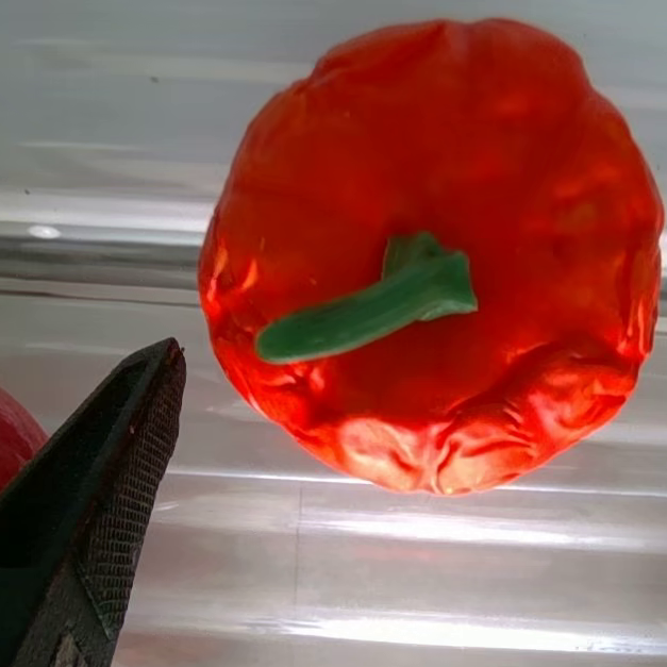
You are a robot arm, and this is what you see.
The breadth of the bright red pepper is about 7.4 centimetres.
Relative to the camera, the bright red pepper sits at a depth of 9.5 centimetres.
